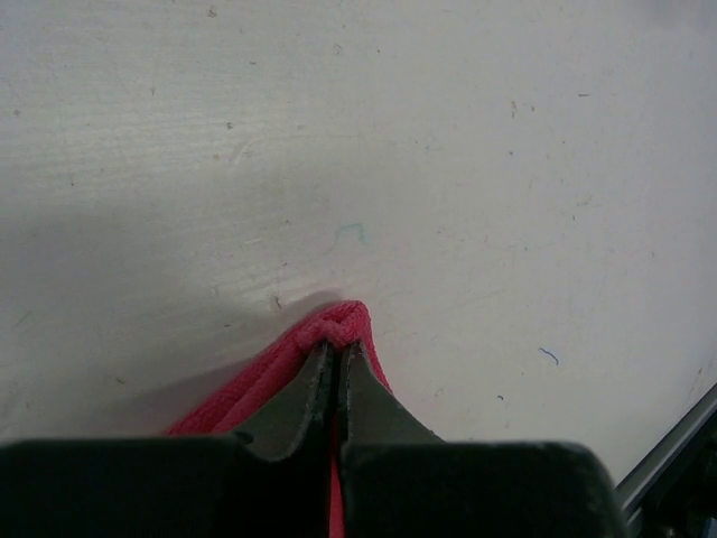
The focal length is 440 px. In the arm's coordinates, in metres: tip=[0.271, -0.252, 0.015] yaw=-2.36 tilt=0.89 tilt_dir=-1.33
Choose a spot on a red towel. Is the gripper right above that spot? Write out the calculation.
Red towel: at (342, 324)
Going straight down, the gripper lands at: (326, 337)
Gap right in the image ≈ 0.001 m
Gap up in the image ≈ 0.006 m
Image right, in the arm's axes = (cos(yaw), sin(yaw)) = (cos(-2.36), sin(-2.36)) = (-0.710, -0.704)
Image up, in the arm's axes = (-sin(yaw), cos(yaw)) = (0.704, -0.710)
Move = gap right * image right + gap up * image up = 0.001 * (-0.710, -0.704) + 0.006 * (0.704, -0.710) = (0.004, -0.005) m
Target = tip + move = (0.271, -0.252) + (0.004, -0.005) = (0.275, -0.257) m
Distance to move = sqrt(0.004^2 + (-0.005)^2) = 0.006 m
Lined up (within 0.02 m)? 0.006 < 0.02, so yes
